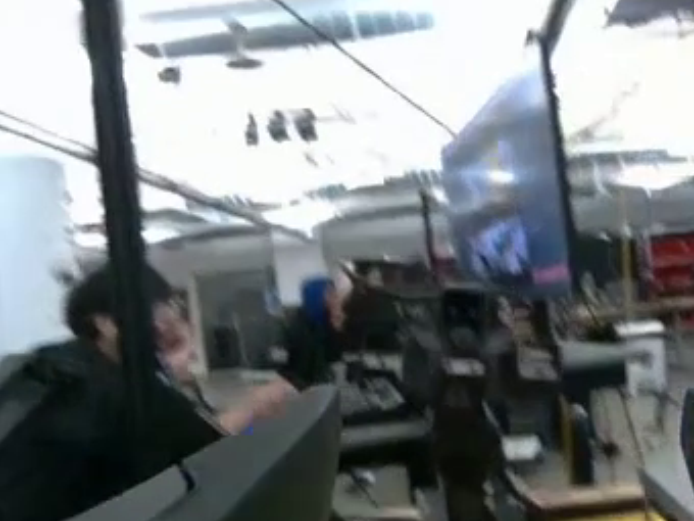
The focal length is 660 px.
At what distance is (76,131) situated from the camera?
424.5 centimetres

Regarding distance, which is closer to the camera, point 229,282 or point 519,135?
point 519,135

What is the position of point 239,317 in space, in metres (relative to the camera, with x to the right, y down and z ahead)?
(-0.641, 0.357, 4.222)

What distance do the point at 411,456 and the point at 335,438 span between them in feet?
3.604

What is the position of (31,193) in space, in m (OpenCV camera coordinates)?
(-1.710, -0.362, 3.974)

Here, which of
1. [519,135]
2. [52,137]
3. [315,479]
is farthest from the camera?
[52,137]

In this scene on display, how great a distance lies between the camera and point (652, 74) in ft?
12.200

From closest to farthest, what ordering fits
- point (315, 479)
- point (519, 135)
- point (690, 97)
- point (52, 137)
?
point (315, 479), point (519, 135), point (690, 97), point (52, 137)

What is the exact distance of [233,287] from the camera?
13.889 ft

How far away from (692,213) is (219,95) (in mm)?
3044

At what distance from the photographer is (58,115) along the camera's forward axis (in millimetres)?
4108

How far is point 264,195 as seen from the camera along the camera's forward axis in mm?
4246

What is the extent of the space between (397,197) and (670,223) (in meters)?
1.791

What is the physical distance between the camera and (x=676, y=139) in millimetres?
4095

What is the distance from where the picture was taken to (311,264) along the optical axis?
422.2cm

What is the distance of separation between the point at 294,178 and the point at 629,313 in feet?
7.553

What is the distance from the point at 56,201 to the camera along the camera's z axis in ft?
13.206

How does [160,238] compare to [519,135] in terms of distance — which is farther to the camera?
[160,238]

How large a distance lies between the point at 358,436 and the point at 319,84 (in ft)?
10.314

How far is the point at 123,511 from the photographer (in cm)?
6.6

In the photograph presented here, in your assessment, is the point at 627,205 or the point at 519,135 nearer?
the point at 519,135

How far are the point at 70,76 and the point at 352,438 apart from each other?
3288 mm

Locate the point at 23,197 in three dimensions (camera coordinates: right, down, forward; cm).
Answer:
(-174.2, -33.7, 395.1)
